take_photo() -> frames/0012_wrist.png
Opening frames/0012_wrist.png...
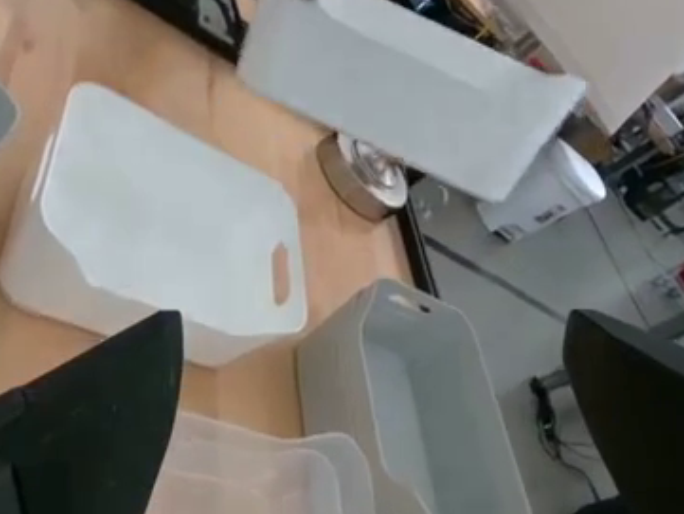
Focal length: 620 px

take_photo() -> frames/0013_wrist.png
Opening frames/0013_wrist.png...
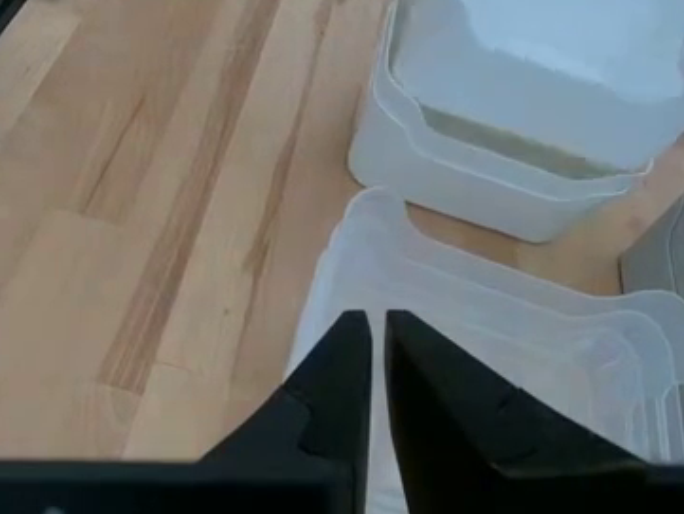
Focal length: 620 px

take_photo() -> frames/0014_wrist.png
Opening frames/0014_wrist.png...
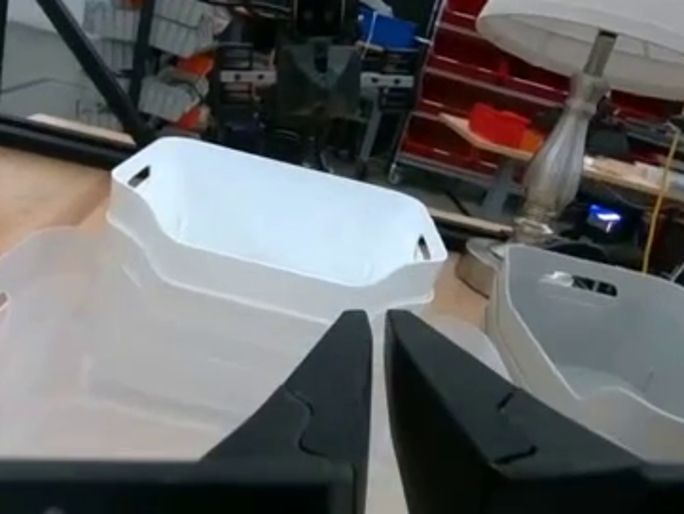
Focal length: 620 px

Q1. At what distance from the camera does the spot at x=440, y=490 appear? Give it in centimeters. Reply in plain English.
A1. Measured from the camera, the spot at x=440, y=490 is 7.5 centimetres away.

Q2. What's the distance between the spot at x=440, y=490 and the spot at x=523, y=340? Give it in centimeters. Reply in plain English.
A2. Measured in 3D, the distance from the spot at x=440, y=490 to the spot at x=523, y=340 is 28.4 centimetres.

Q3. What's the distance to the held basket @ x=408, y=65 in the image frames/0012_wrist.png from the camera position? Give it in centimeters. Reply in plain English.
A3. The depth of the held basket @ x=408, y=65 in the image frames/0012_wrist.png is 33.2 centimetres.

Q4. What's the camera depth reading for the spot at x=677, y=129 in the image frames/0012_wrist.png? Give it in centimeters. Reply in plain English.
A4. The estimated depth of the spot at x=677, y=129 in the image frames/0012_wrist.png from the camera is 354.3 centimetres.

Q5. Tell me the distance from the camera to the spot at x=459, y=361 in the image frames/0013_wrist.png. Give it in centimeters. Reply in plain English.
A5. The distance from the camera to the spot at x=459, y=361 in the image frames/0013_wrist.png comes out to 8.5 centimetres.

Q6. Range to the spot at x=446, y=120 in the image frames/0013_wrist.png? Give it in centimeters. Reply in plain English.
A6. The photo places the spot at x=446, y=120 in the image frames/0013_wrist.png at a depth of 40.5 centimetres.

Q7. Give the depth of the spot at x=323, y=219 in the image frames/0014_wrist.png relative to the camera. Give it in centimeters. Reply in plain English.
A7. The distance from the camera to the spot at x=323, y=219 in the image frames/0014_wrist.png is 45.7 centimetres.

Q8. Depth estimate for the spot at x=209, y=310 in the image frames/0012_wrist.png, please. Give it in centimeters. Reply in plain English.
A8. The spot at x=209, y=310 in the image frames/0012_wrist.png sits 47.2 centimetres from the camera.

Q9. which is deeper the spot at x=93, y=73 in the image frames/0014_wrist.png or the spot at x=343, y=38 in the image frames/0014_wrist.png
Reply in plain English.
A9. Of the spot at x=93, y=73 in the image frames/0014_wrist.png and the spot at x=343, y=38 in the image frames/0014_wrist.png, the camera is farther from the spot at x=93, y=73 in the image frames/0014_wrist.png.

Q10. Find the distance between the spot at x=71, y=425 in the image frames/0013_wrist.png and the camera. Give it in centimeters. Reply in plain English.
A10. In camera coordinates, the spot at x=71, y=425 in the image frames/0013_wrist.png has a depth of 31.8 centimetres.

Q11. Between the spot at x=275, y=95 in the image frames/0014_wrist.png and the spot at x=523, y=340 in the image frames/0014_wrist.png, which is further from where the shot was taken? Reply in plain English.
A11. Between the spot at x=523, y=340 in the image frames/0014_wrist.png and the spot at x=275, y=95 in the image frames/0014_wrist.png, the one lying at greater depth is the spot at x=275, y=95 in the image frames/0014_wrist.png.

